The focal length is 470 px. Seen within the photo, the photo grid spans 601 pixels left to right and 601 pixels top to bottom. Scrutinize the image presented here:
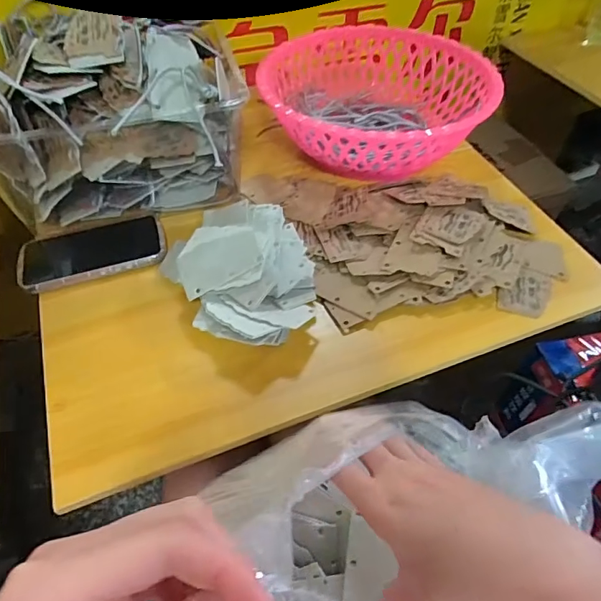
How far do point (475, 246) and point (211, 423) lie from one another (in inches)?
13.33

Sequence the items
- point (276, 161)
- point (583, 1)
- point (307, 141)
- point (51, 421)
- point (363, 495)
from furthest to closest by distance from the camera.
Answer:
point (583, 1)
point (276, 161)
point (307, 141)
point (51, 421)
point (363, 495)

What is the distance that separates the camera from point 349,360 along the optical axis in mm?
462

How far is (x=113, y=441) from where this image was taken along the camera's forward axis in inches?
16.14

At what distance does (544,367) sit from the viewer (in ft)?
1.745

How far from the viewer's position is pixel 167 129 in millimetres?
523

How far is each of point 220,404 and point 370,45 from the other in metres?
0.604

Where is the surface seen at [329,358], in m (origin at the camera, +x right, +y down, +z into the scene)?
(0.028, 0.057, 0.463)

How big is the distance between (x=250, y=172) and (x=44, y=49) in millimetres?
280

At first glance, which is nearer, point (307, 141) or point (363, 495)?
point (363, 495)

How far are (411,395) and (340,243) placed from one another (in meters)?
0.654

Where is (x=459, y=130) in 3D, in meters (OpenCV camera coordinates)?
(0.186, -0.199, 0.552)

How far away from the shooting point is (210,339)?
474 mm

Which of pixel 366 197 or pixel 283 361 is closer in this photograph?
pixel 283 361

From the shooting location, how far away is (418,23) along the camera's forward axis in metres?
0.867

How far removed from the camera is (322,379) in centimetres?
45.1

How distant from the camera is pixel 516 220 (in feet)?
1.882

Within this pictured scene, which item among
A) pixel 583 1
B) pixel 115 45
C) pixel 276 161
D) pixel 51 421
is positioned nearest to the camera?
pixel 51 421

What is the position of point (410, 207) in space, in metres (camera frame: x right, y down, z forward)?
(0.129, -0.110, 0.557)

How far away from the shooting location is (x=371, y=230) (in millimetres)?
543

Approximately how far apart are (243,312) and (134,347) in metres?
0.117

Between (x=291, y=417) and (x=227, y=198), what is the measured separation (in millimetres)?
319

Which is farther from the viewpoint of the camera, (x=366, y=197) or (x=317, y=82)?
(x=317, y=82)
